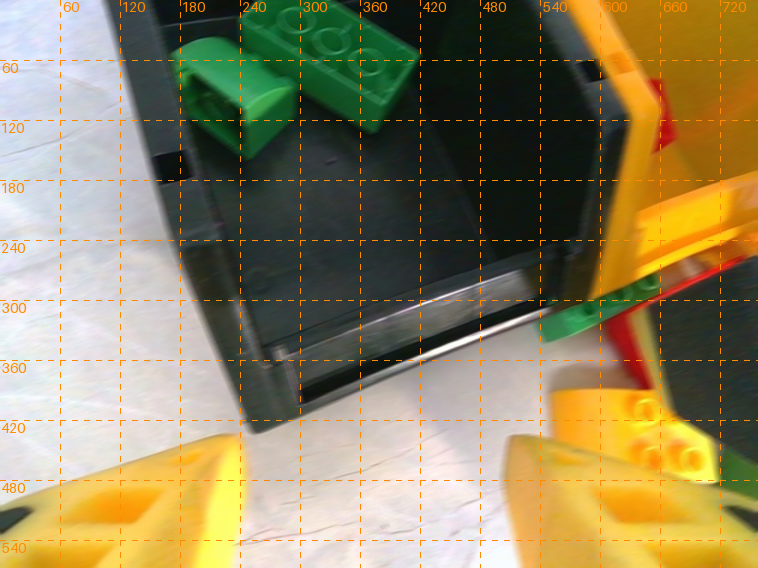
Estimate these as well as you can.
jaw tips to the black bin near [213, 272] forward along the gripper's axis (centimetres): 1.9
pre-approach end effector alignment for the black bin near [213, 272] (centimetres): left: 3.3; up: 3.3
